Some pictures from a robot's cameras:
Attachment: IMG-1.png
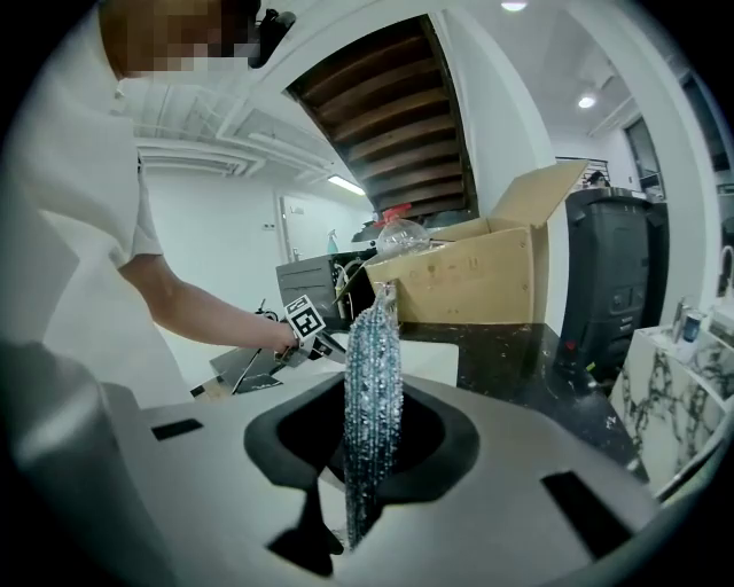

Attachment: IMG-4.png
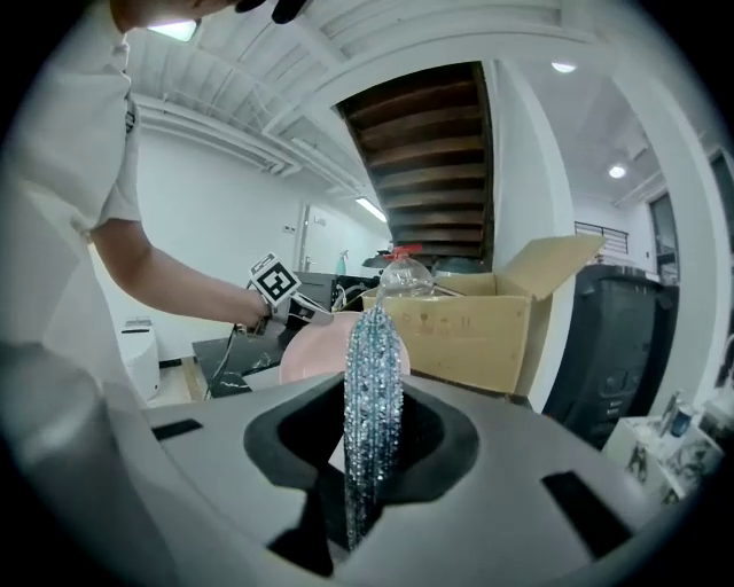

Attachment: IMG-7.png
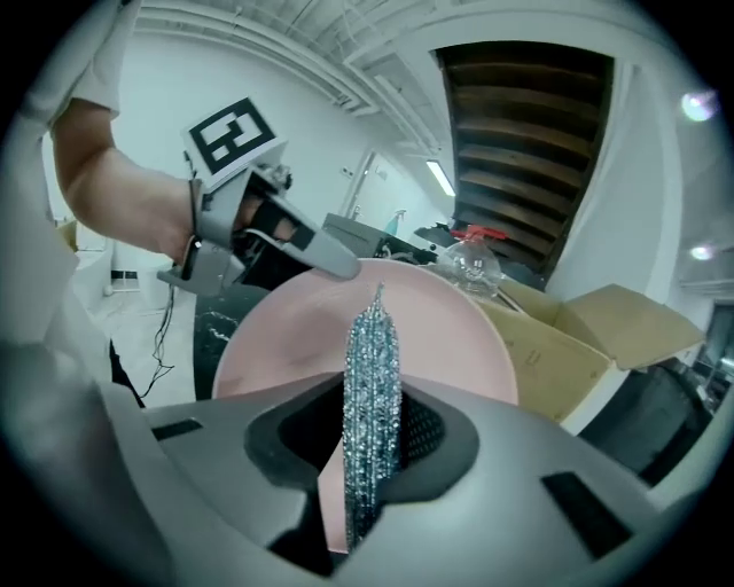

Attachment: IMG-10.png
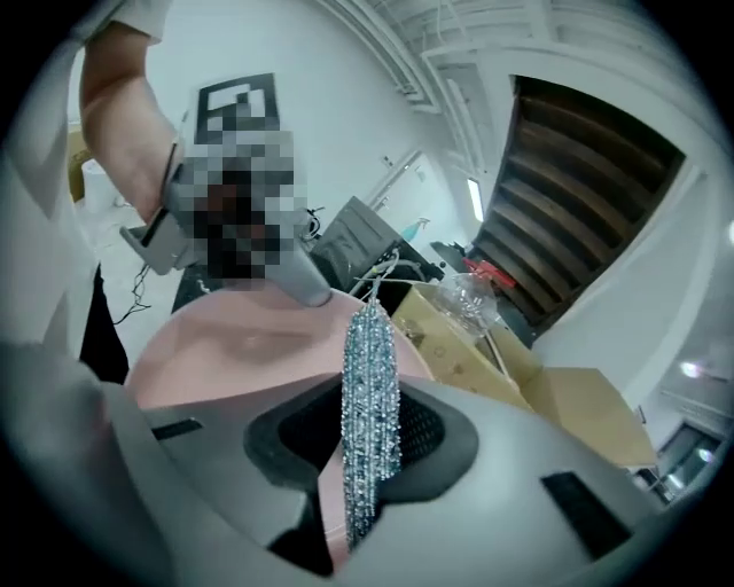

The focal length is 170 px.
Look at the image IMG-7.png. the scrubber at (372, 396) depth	0.07 m.
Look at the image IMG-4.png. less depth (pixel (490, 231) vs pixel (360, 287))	Pixel (360, 287).
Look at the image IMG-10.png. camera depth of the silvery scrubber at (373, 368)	0.08 m.
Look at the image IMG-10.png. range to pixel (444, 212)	3.18 m.
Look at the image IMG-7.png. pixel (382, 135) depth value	2.11 m.
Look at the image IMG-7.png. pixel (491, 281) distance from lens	0.50 m.
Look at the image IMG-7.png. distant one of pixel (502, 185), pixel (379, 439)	Pixel (502, 185).
